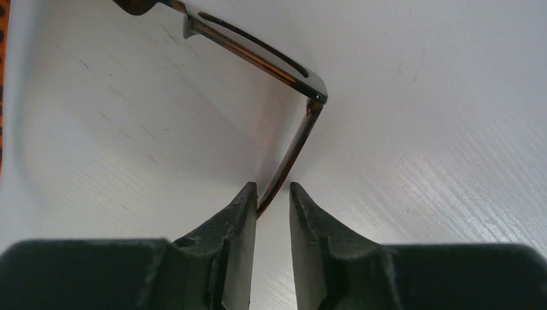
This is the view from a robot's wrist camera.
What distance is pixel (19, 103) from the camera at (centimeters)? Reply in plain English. Seen from the camera, pixel (19, 103) lies at a depth of 14.5 centimeters.
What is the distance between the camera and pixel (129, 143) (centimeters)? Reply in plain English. From the viewpoint of this photo, pixel (129, 143) is 15.1 centimeters away.
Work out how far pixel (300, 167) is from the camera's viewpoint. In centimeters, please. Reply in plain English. Measured from the camera, pixel (300, 167) is 15.3 centimeters away.
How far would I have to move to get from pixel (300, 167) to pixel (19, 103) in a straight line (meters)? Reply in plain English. The segment joining pixel (300, 167) and pixel (19, 103) has a length of 0.153 meters.
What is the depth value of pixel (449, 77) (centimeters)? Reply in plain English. The distance from the camera to pixel (449, 77) is 14.0 centimeters.
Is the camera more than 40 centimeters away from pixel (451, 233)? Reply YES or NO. NO
